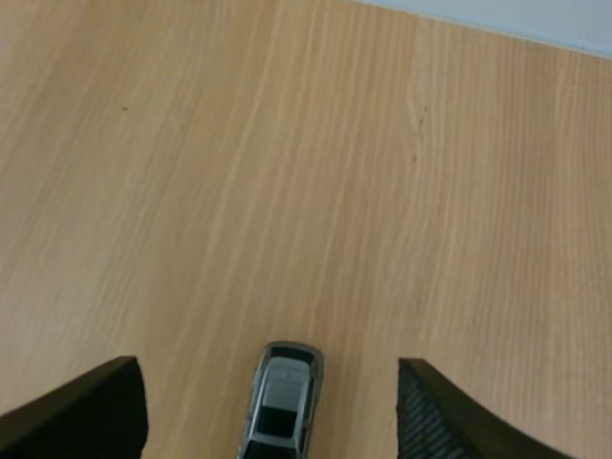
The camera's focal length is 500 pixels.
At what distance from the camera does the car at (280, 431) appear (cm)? It's roughly 18.3 cm from the lens.
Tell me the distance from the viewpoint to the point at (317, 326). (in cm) Looks like 22.0 cm.
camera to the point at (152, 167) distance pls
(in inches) About 9.6 in from the camera.
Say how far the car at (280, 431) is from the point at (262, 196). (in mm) roughly 109 mm
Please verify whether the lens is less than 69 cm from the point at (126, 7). Yes.
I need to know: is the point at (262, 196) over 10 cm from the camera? Yes.
